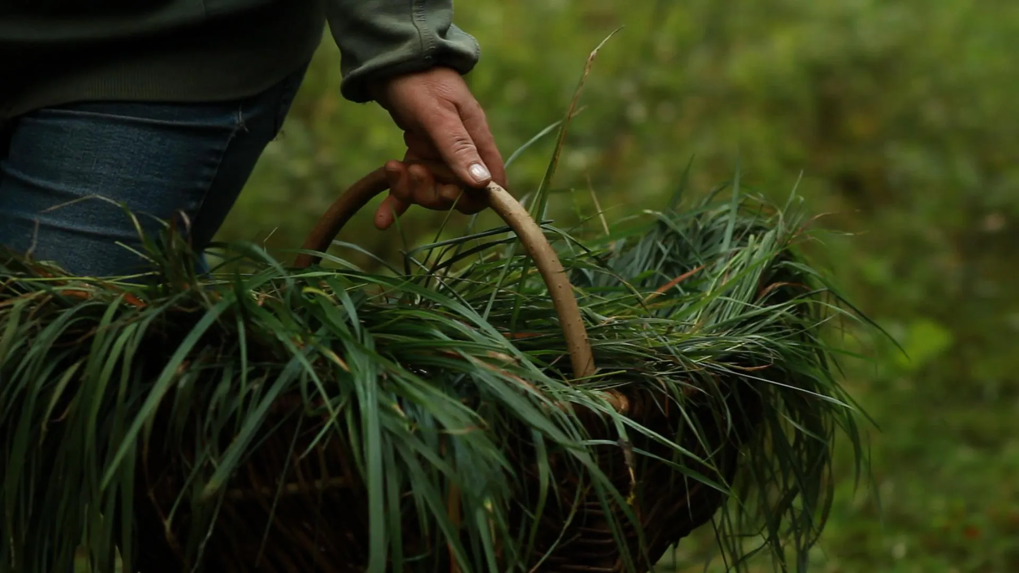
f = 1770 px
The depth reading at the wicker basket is 1.20 m.
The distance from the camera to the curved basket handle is 1.33 m.
